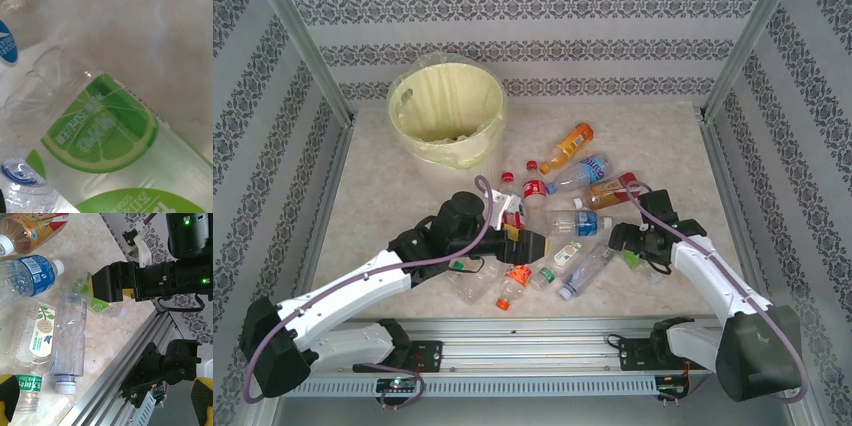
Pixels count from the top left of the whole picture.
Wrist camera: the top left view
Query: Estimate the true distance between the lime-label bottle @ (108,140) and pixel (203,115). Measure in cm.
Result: about 7.5 centimetres
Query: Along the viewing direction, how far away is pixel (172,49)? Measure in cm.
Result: about 14.0 centimetres
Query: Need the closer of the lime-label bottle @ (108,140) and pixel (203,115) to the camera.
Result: the lime-label bottle @ (108,140)
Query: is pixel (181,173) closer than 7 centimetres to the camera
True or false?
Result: false
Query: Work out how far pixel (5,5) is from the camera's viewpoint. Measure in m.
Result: about 0.156 metres
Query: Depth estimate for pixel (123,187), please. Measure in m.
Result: about 0.093 metres
